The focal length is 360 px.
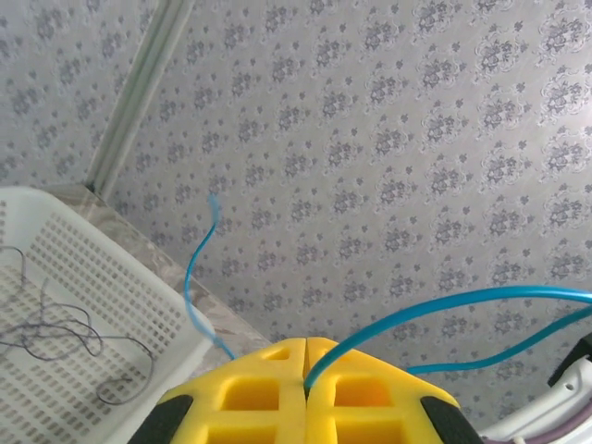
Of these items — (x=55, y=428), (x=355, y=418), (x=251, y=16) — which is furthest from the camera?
(x=251, y=16)

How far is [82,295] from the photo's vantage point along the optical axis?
0.509 m

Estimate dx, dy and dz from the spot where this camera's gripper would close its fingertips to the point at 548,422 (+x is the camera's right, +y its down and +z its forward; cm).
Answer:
(20.9, 13.5, 21.2)

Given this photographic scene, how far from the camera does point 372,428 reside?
58mm

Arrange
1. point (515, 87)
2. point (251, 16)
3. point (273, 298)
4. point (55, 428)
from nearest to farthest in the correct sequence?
point (55, 428) < point (515, 87) < point (251, 16) < point (273, 298)

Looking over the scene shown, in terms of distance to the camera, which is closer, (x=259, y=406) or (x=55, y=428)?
(x=259, y=406)

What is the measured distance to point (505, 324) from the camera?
619mm

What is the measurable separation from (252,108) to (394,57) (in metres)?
0.269

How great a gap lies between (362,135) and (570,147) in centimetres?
31.6

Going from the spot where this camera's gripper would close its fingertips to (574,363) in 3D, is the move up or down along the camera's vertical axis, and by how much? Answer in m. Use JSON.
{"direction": "down", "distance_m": 0.094}

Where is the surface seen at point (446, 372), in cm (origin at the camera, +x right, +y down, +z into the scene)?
(26.7, 27.4, 65.9)

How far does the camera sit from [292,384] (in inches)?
2.66

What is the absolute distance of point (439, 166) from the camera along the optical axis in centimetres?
60.4

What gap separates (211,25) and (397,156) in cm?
42.7

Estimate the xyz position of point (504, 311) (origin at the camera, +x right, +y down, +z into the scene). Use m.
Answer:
(0.349, 0.152, 0.615)

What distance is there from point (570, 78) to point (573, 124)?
0.220 ft

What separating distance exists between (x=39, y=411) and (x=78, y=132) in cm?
51.9

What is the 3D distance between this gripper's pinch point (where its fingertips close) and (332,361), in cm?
2.1

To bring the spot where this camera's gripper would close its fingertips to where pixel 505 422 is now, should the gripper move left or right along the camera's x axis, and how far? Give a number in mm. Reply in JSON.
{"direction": "right", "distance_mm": 178}

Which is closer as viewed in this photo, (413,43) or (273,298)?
(413,43)

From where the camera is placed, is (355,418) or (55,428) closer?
(355,418)

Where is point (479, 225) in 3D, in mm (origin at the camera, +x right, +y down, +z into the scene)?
(299, 4, 603)

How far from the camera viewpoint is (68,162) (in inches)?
28.74

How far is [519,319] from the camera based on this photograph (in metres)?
0.610

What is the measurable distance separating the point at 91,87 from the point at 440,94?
61.9cm

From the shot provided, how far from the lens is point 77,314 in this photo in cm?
50.1

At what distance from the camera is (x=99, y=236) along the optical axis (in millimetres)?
506
